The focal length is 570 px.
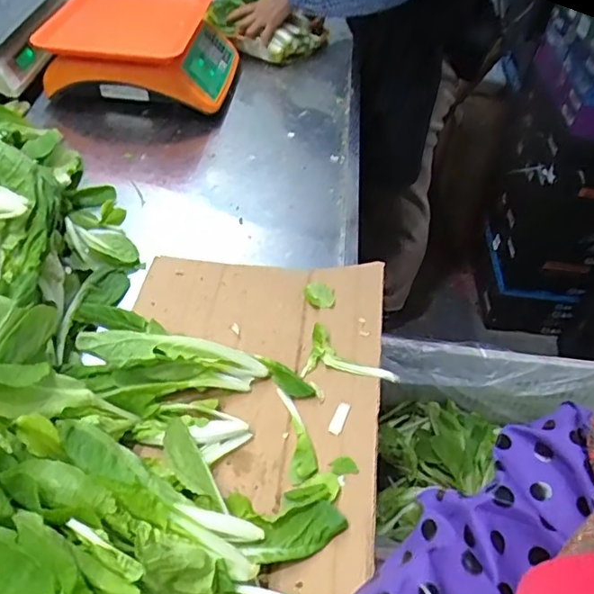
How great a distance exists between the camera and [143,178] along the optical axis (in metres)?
0.826

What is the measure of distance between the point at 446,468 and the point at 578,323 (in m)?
0.664

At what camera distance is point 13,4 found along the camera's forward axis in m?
1.028

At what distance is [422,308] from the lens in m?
1.612

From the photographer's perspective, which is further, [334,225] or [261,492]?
[334,225]

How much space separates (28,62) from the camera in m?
0.897

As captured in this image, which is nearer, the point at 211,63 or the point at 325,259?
the point at 325,259

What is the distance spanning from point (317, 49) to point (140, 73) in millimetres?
359

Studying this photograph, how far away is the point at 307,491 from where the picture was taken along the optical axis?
1.586 ft

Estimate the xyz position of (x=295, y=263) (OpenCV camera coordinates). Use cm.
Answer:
(-0.2, -4.4, 74.3)

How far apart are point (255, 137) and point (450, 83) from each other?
1.351 ft

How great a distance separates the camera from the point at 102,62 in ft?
2.795

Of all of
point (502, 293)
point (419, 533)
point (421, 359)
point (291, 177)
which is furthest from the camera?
point (502, 293)

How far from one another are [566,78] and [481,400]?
0.721 meters

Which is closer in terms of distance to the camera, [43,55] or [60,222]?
[60,222]

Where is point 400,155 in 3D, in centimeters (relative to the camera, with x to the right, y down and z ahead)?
(20.7, -28.5, 113.0)

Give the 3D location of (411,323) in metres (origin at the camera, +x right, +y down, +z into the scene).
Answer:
(0.328, 0.076, 1.620)

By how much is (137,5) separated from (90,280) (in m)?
0.548

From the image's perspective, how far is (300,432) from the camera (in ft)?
1.748

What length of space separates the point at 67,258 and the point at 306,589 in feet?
1.500

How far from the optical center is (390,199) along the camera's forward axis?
4.126 ft

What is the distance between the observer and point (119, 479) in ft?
1.426

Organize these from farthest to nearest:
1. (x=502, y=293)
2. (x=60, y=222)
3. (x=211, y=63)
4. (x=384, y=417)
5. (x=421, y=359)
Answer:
(x=502, y=293), (x=384, y=417), (x=421, y=359), (x=211, y=63), (x=60, y=222)
